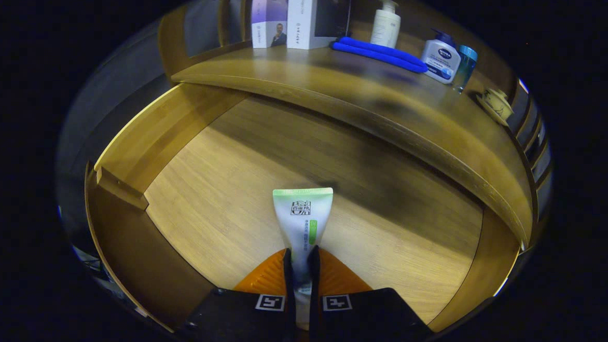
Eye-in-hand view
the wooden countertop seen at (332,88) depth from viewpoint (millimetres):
100
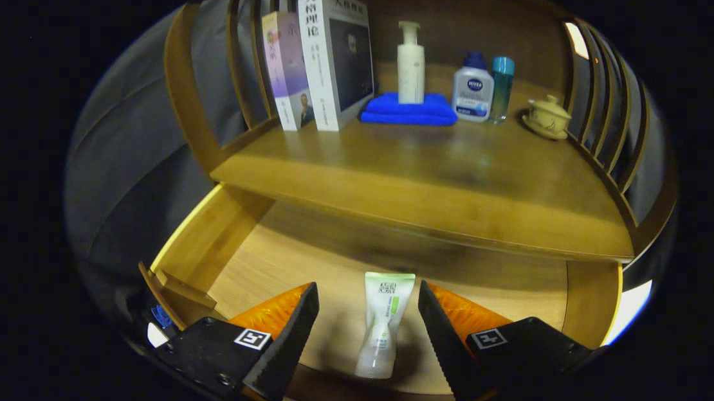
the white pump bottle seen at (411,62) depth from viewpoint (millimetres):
244
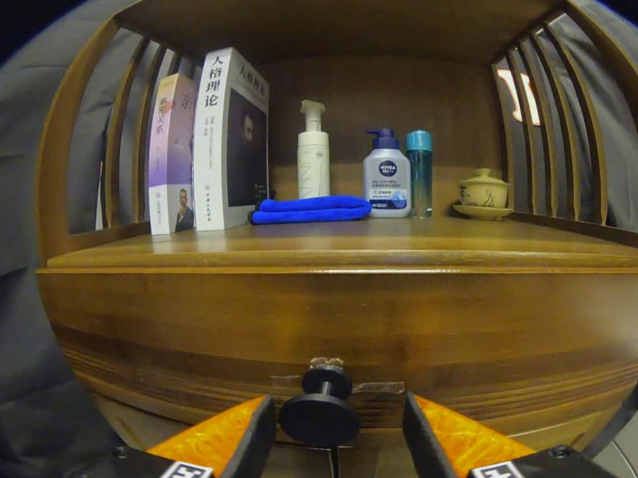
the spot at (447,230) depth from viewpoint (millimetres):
231
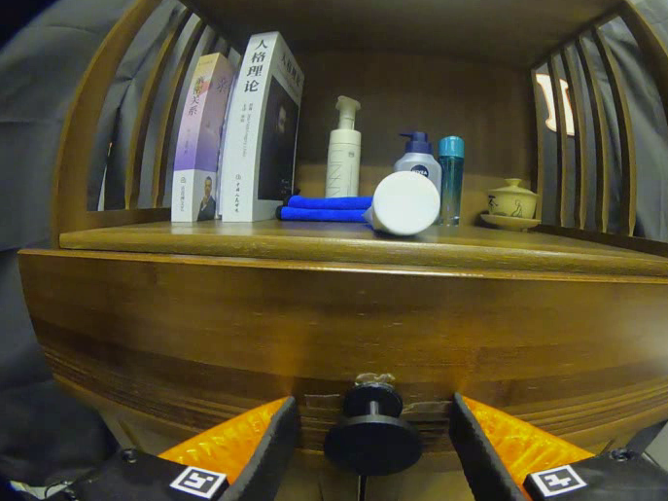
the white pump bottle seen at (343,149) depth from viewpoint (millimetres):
396
